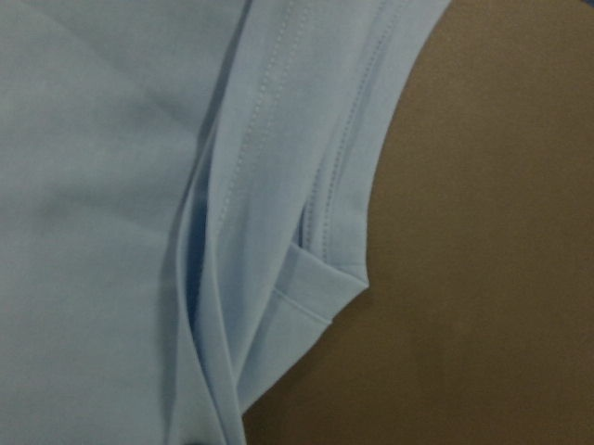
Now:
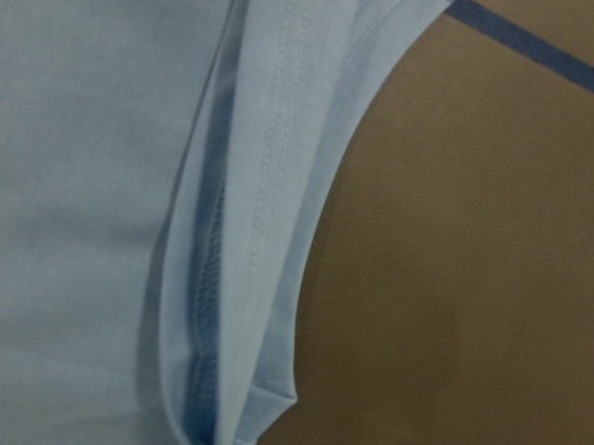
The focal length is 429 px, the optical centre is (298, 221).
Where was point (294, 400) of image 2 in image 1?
[366, 285]
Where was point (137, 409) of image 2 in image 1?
[231, 279]
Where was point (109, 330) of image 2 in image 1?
[208, 207]
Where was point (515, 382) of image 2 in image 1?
[562, 288]
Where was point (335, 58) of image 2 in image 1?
out of view
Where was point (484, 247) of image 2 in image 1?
[532, 162]
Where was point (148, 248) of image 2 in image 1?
[242, 139]
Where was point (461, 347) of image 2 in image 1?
[513, 251]
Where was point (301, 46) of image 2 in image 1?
out of view
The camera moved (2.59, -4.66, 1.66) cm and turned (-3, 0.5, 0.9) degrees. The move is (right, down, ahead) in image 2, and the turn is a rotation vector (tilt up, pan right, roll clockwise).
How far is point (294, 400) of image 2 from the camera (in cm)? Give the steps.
Same point in image 1: (366, 285)
Lens distortion: small
Without the rotation = (366, 285) rotated by (3, -0.5, -0.9) degrees = (363, 261)
Disparity in y = 261 - 400 = -139 px
Pixels from centre = 261 - 221 = 40 px
Depth = (focal length × move down - pixels from centre × move ahead) / disparity = (429 × (-4.66) - 40 × 1.66) / (-139) = (-1999.14 - 66.4) / (-139) = -2065.54 / (-139) = 14.9 cm
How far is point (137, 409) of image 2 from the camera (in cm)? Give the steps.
Same point in image 1: (231, 279)
Lens distortion: small
Without the rotation = (231, 279) rotated by (3, -0.5, -0.9) degrees = (228, 257)
Disparity in y = 257 - 409 = -152 px
Pixels from centre = 257 - 221 = 36 px
Depth = (focal length × move down - pixels from centre × move ahead) / disparity = (429 × (-4.66) - 36 × 1.66) / (-152) = (-1999.14 - 59.76) / (-152) = -2058.9 / (-152) = 13.5 cm
